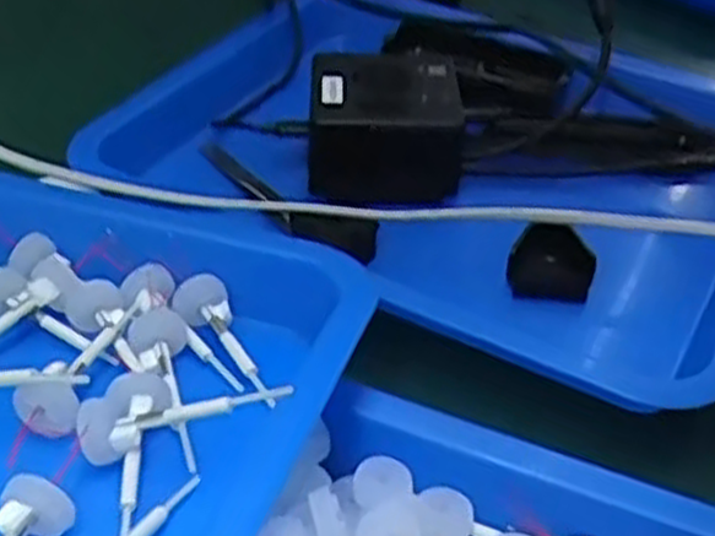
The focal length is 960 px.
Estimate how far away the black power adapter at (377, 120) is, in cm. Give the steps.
Edge pixels: (308, 130), (463, 130)
True span ≈ 8.1 cm
Apparent span = 463 - 308 = 155 px
Depth = focal length · true span / apparent span = 960 · 8.1 / 155 = 50.2 cm
